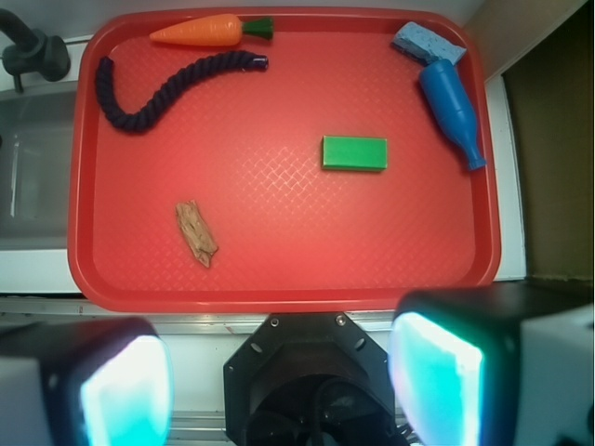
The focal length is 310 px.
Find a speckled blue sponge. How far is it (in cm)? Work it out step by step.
Location: (427, 42)
Endpoints: (399, 31), (457, 62)
Size in pixels = √((457 - 399)² + (62 - 31)²) = 66 px
Real size ≈ 6.6 cm
Distance from the camera = focal length × real size / size in pixels = 310 × 6.6 / 66 = 31.0 cm
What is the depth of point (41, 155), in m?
0.307
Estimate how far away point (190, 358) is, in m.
0.288
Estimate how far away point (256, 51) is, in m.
0.315
